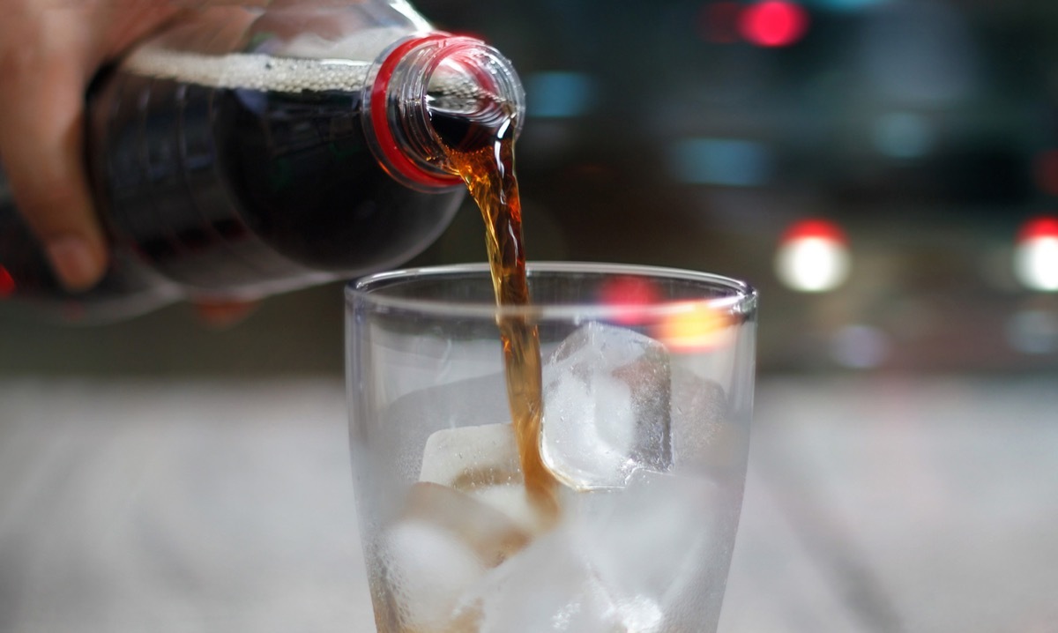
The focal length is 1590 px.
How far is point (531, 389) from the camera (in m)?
0.290
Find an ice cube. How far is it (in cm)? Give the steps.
Pixel: (607, 407)
Opposite edges: (593, 488), (617, 327)
Size in the image = √((617 − 593)² + (488 − 327)²) = 163 px
Real size ≈ 3.0 cm
Distance from the camera = focal length × real size ÷ size in the image = 1590 × 3.0 ÷ 163 = 29.3 cm
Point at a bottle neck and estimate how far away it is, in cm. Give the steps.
Pixel: (438, 105)
Opposite edges: (379, 160), (497, 52)
Size in the image = √((497 − 379)² + (160 − 52)²) = 160 px
Real size ≈ 3.4 cm
Distance from the camera = focal length × real size ÷ size in the image = 1590 × 3.4 ÷ 160 = 33.8 cm
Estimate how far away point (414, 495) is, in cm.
29.3
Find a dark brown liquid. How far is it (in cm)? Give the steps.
Pixel: (511, 291)
Opposite edges: (482, 126), (546, 520)
Size in the image = √((546 − 482)² + (520 − 126)²) = 399 px
Real size ≈ 8.0 cm
Distance from the camera = focal length × real size ÷ size in the image = 1590 × 8.0 ÷ 399 = 31.9 cm
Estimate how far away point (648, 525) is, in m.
0.285
